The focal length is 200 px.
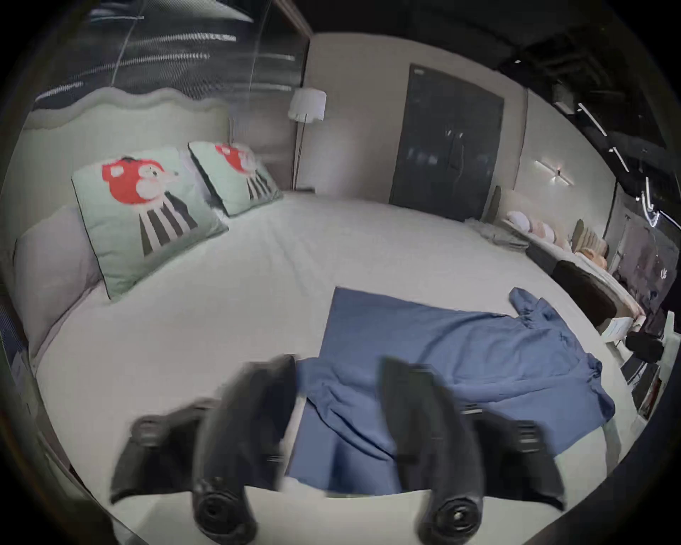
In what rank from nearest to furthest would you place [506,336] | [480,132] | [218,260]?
[506,336], [218,260], [480,132]

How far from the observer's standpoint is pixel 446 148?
2126 mm

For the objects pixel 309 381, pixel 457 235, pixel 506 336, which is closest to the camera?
pixel 309 381

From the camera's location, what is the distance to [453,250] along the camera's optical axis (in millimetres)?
660

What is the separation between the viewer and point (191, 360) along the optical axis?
208mm

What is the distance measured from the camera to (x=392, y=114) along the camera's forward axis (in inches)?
79.46

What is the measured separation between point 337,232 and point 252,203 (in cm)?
42.6

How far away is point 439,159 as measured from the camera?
2.223 meters

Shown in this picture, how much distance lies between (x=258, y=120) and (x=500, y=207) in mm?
3103

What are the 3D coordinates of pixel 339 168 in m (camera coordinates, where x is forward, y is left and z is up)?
(2.463, 0.014, 1.393)

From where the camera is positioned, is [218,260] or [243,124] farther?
[243,124]

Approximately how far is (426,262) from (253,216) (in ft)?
2.084

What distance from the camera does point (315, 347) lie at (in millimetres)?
266

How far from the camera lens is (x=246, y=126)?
1.281m

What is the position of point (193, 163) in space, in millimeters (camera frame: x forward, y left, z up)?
(638, 640, 474)

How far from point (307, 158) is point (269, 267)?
2.533 m

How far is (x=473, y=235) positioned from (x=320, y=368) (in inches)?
40.94

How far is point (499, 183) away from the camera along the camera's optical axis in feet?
7.116

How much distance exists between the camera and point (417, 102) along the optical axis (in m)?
1.867

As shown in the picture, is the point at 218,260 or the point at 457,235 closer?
the point at 218,260

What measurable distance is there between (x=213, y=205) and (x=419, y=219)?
3.251ft

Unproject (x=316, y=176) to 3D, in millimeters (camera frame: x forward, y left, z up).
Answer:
(2546, 339, 1305)

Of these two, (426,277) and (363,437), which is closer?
(363,437)
